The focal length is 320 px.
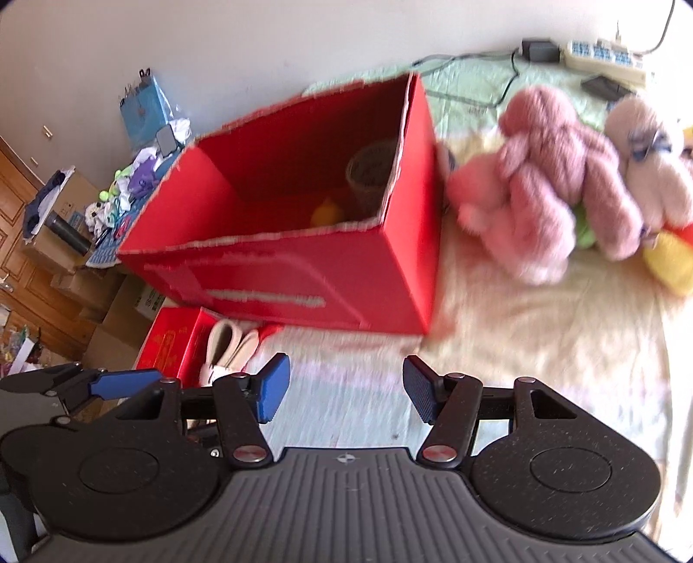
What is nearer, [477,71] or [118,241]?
[477,71]

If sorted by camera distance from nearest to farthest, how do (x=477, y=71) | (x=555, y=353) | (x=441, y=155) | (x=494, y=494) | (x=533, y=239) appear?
(x=494, y=494), (x=533, y=239), (x=555, y=353), (x=441, y=155), (x=477, y=71)

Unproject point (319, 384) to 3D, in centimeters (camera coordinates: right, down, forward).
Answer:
(-2.4, 8.5, 25.9)

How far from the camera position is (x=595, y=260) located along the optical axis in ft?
0.71

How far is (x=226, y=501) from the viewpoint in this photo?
0.134 ft

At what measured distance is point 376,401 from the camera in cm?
23.4

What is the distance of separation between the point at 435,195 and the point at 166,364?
305 mm

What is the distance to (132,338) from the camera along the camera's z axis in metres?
1.23

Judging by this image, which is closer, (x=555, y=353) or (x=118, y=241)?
(x=555, y=353)

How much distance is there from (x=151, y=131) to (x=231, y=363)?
0.88m

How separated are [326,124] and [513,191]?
0.669 ft

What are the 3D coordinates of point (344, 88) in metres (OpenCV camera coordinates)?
(-0.004, -0.184, 0.266)

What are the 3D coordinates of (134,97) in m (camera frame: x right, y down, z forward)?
(-0.670, -0.579, 0.722)

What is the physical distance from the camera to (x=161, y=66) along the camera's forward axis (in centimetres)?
65.7

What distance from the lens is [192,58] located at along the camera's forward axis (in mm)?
631

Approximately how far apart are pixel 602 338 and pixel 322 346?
9.20 inches

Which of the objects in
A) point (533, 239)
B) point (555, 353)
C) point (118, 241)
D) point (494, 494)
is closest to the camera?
point (494, 494)

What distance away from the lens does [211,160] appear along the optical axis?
1.269ft

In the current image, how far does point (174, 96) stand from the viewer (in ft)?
2.47

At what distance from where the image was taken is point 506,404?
0.08 meters

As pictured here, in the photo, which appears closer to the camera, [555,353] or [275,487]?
[275,487]

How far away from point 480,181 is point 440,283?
0.09 m

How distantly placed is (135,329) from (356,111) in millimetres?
1386
